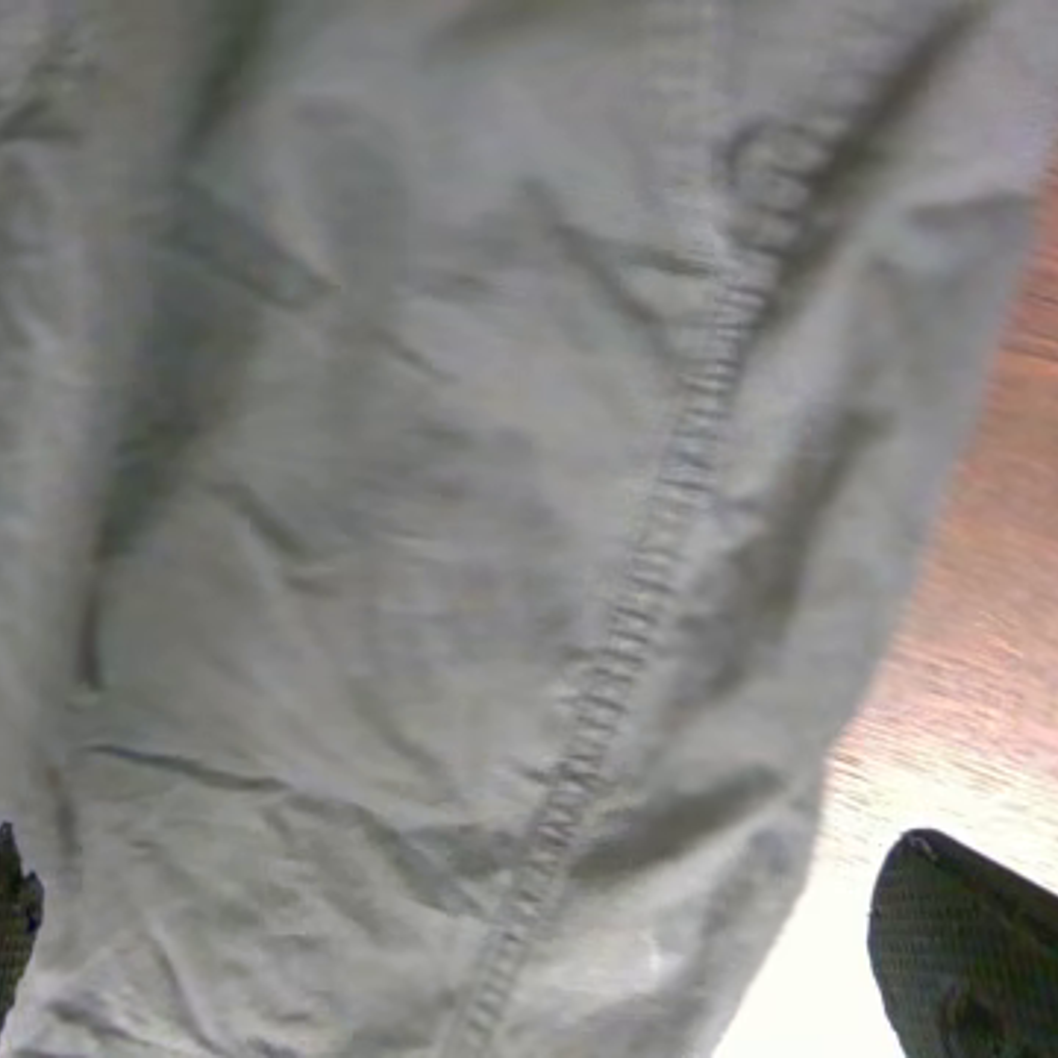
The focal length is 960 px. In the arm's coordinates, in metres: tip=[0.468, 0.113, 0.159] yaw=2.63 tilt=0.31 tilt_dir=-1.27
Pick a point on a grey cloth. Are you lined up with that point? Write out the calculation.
Grey cloth: pixel (245, 412)
Going straight down, the gripper lands at: (595, 525)
Gap right in the image ≈ -0.099 m
Gap up in the image ≈ 0.028 m
Image right, in the arm's axes = (cos(yaw), sin(yaw)) = (cos(2.63), sin(2.63)) = (-0.872, 0.490)
Image up, in the arm's axes = (-sin(yaw), cos(yaw)) = (-0.490, -0.872)
Move = gap right * image right + gap up * image up = -0.099 * (-0.872, 0.490) + 0.028 * (-0.490, -0.872) = (0.073, -0.073) m
New position = tip + move = (0.468, 0.113) + (0.073, -0.073) = (0.541, 0.040) m
Distance to move = sqrt(0.073^2 + (-0.073)^2) = 0.103 m
Lined up (within 0.02 m)? 0.103 >= 0.02, so no
